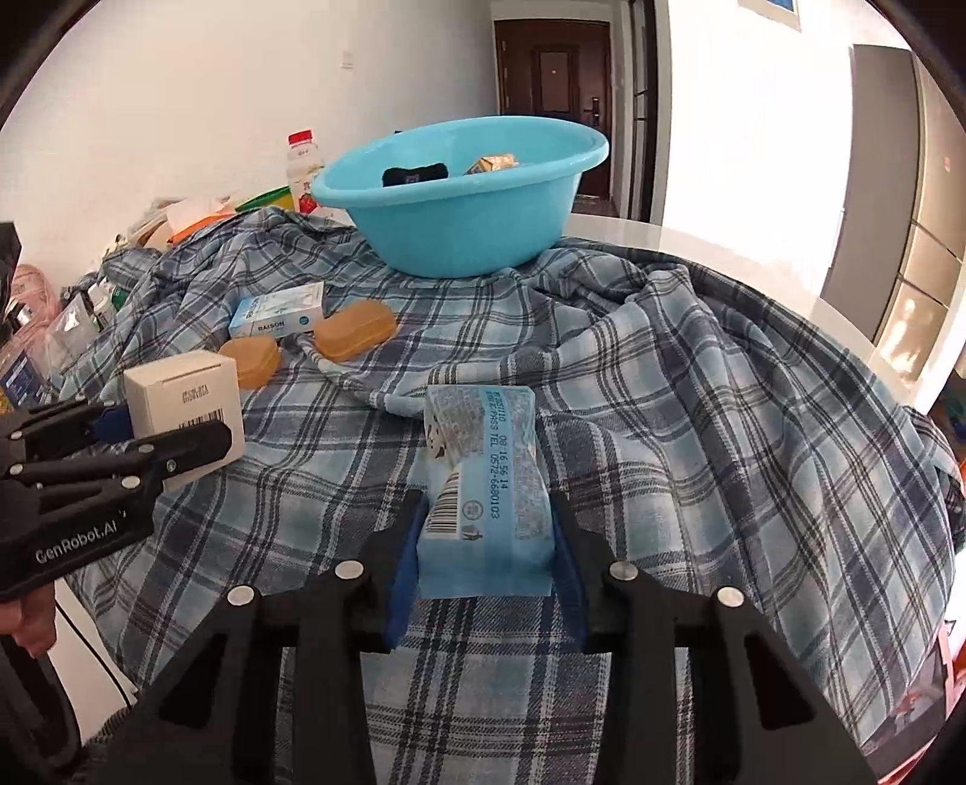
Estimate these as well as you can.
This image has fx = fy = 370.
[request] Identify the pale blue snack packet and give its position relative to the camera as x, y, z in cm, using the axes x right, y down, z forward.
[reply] (0.2, 3.5, 9.9)
